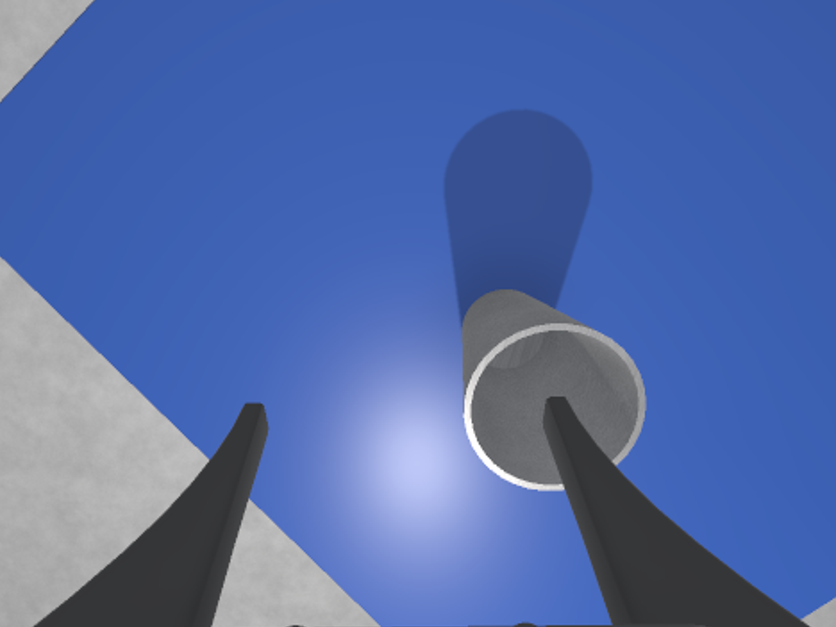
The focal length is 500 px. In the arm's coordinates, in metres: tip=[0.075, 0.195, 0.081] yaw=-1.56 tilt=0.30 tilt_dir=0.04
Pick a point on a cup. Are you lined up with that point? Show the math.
Cup: pixel (540, 376)
Spot straight below the gripper: (403, 278)
Offset right in the picture: about 0.080 m
Offset up in the picture: about -0.057 m
Picture right, in the arm's axes = (cos(yaw), sin(yaw)) = (cos(-1.56), sin(-1.56)) = (0.011, -1.000)
Picture up, in the arm's axes = (-sin(yaw), cos(yaw)) = (1.000, 0.011)
Move = offset right * picture right + offset up * picture up = 0.080 * (0.011, -1.000) + (-0.057) * (1.000, 0.011) = (-0.056, -0.081) m
Goal = tip + move = (0.075, 0.195) + (-0.056, -0.081) = (0.019, 0.114) m
Distance to move = sqrt((-0.056)^2 + (-0.081)^2) = 0.098 m
Lined up (within 0.02 m)? 0.098 >= 0.02, so no
